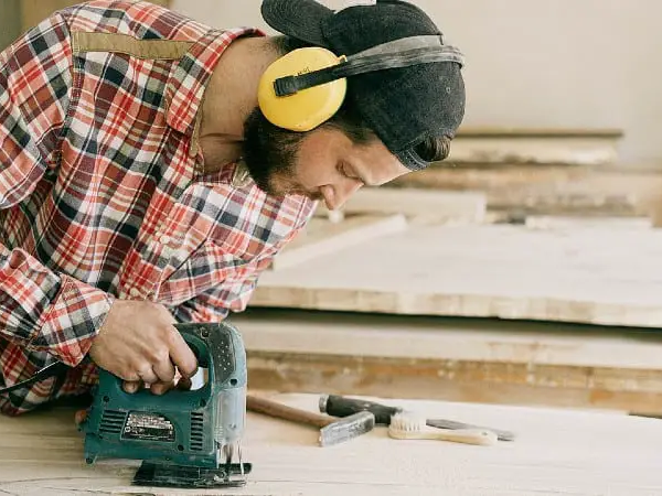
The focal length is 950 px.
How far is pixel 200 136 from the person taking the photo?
197 cm

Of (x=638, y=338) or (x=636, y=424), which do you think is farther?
(x=638, y=338)

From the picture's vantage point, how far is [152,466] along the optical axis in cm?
188

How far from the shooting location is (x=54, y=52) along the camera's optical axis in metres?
1.84

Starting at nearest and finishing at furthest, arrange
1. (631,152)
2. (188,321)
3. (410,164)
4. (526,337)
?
1. (410,164)
2. (188,321)
3. (526,337)
4. (631,152)

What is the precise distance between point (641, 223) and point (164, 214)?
2734 millimetres

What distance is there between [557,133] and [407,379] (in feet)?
7.09

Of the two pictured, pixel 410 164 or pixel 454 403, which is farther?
pixel 454 403

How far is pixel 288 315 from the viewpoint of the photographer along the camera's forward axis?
300 cm

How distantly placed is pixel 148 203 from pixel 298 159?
0.35 metres

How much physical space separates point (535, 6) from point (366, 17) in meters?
3.25

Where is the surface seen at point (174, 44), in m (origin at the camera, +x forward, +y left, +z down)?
(1.94, 0.32, -0.42)

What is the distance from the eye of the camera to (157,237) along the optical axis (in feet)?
6.55

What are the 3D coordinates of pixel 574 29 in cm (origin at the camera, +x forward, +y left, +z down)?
(476, -122, -110)

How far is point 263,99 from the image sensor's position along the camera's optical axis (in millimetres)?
1785

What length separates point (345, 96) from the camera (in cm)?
179

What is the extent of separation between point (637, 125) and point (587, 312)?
234 centimetres

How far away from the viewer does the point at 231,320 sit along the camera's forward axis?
2.96 m

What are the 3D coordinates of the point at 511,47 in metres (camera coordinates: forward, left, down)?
(4.81, -0.91, -1.01)

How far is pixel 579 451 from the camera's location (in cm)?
204

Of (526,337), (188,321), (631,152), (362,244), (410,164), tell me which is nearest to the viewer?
(410,164)

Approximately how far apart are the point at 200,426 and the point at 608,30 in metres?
3.63

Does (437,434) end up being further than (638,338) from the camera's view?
No
